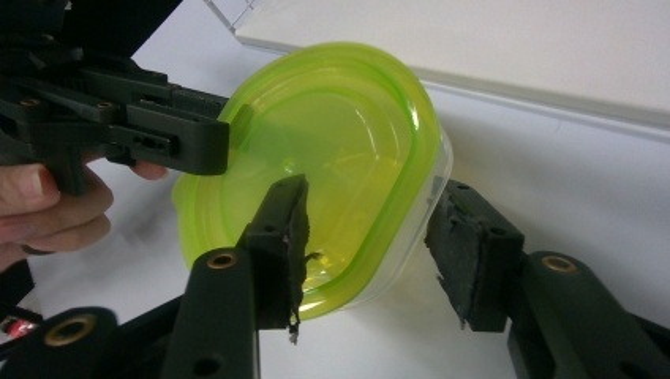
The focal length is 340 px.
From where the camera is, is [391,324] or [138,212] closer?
[391,324]

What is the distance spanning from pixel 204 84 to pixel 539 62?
0.270m

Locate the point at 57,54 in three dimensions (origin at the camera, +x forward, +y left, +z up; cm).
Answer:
(17.0, 13.8, 6.7)

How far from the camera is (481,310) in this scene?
0.077 m

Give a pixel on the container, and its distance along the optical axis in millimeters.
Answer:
[340,142], 119 millimeters

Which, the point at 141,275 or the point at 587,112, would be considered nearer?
the point at 587,112

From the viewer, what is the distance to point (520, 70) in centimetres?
15.6

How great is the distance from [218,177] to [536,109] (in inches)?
5.67

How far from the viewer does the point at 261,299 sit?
0.254ft

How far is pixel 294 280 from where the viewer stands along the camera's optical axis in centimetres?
8.1

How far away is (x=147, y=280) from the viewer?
0.224 m

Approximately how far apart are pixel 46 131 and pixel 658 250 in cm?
21.7

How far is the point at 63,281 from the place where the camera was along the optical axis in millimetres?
268

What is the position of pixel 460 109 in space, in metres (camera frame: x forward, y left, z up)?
(0.177, -0.065, 0.041)

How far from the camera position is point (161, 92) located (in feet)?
0.559

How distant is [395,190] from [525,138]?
0.100 m

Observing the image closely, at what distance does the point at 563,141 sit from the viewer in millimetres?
146

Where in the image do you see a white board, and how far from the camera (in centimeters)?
[489, 40], 17.2 centimeters
